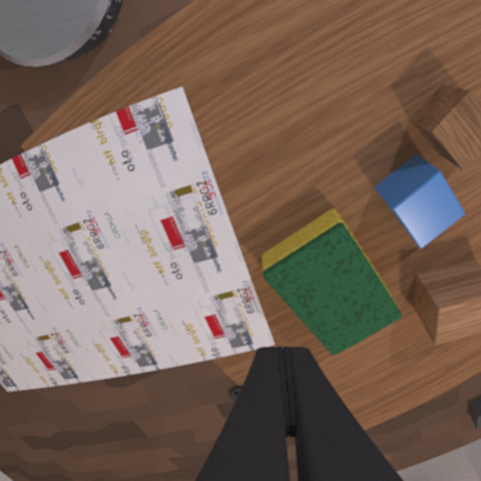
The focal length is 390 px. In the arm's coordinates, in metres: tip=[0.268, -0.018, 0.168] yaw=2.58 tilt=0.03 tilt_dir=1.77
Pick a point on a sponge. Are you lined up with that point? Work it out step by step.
Sponge: pixel (330, 284)
Spot straight below the gripper: (261, 187)
Offset right in the image: about 0.046 m
Offset up in the image: about -0.055 m
Image right, in the arm's axes = (cos(yaw), sin(yaw)) = (cos(2.58), sin(2.58)) = (-0.846, 0.533)
Image up, in the arm's axes = (-sin(yaw), cos(yaw)) = (-0.533, -0.846)
Move = offset right * image right + offset up * image up = 0.046 * (-0.846, 0.533) + (-0.055) * (-0.533, -0.846) = (-0.010, 0.071) m
Target = tip + move = (0.268, -0.018) + (-0.010, 0.071) = (0.258, 0.053) m
Length of the move = sqrt((-0.010)^2 + 0.071^2) = 0.072 m
Lined up (within 0.02 m)? 0.072 >= 0.02, so no
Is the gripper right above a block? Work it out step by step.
Block: pixel (454, 124)
Spot straight below the gripper: (261, 187)
Offset right in the image: about 0.107 m
Offset up in the image: about 0.057 m
Image right, in the arm's axes = (cos(yaw), sin(yaw)) = (cos(2.58), sin(2.58)) = (-0.846, 0.533)
Image up, in the arm's axes = (-sin(yaw), cos(yaw)) = (-0.533, -0.846)
Move = offset right * image right + offset up * image up = 0.107 * (-0.846, 0.533) + 0.057 * (-0.533, -0.846) = (-0.121, 0.009) m
Target = tip + move = (0.268, -0.018) + (-0.121, 0.009) = (0.147, -0.009) m
Length of the move = sqrt((-0.121)^2 + 0.009^2) = 0.121 m
Lined up (within 0.02 m)? 0.121 >= 0.02, so no
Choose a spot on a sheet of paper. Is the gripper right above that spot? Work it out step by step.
Sheet of paper: pixel (92, 255)
Spot straight below the gripper: (261, 187)
Offset right in the image: about -0.121 m
Offset up in the image: about -0.052 m
Image right, in the arm's axes = (cos(yaw), sin(yaw)) = (cos(2.58), sin(2.58)) = (-0.846, 0.533)
Image up, in the arm's axes = (-sin(yaw), cos(yaw)) = (-0.533, -0.846)
Move = offset right * image right + offset up * image up = -0.121 * (-0.846, 0.533) + (-0.052) * (-0.533, -0.846) = (0.130, -0.021) m
Target = tip + move = (0.268, -0.018) + (0.130, -0.021) = (0.398, -0.039) m
Length of the move = sqrt(0.130^2 + (-0.021)^2) = 0.132 m
Lined up (within 0.02 m)? 0.132 >= 0.02, so no
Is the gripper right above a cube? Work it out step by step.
Cube: pixel (420, 199)
Spot straight below the gripper: (261, 187)
Offset right in the image: about 0.092 m
Offset up in the image: about 0.011 m (as if seen from straight overhead; perspective puts the point's pixel below the landing spot)
Image right, in the arm's axes = (cos(yaw), sin(yaw)) = (cos(2.58), sin(2.58)) = (-0.846, 0.533)
Image up, in the arm's axes = (-sin(yaw), cos(yaw)) = (-0.533, -0.846)
Move = offset right * image right + offset up * image up = 0.092 * (-0.846, 0.533) + 0.011 * (-0.533, -0.846) = (-0.084, 0.040) m
Target = tip + move = (0.268, -0.018) + (-0.084, 0.040) = (0.184, 0.022) m
Length of the move = sqrt((-0.084)^2 + 0.040^2) = 0.093 m
Lined up (within 0.02 m)? 0.093 >= 0.02, so no
